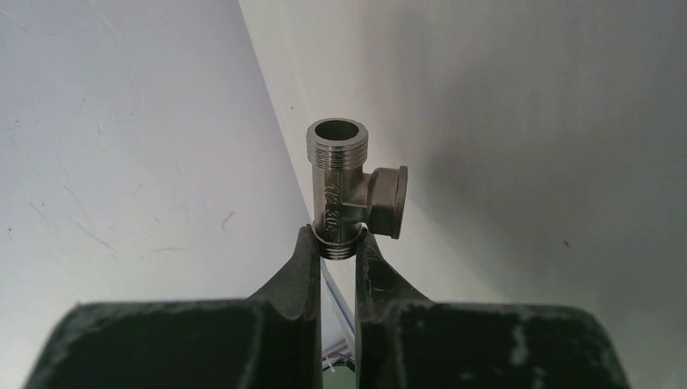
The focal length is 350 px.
Does the camera see the surface at [435, 97] from a shorter distance than the surface at [537, 30]? Reply YES or NO. NO
Distance from camera to the surface at [396, 173]: does it exceed 20 centimeters? Reply YES or NO. NO
The surface at [448, 113] is how far from the camera? approx. 10.1 centimeters
Estimate how far the surface at [601, 282] lies from the surface at [448, 113] in the physical scene. approx. 5.6 centimeters
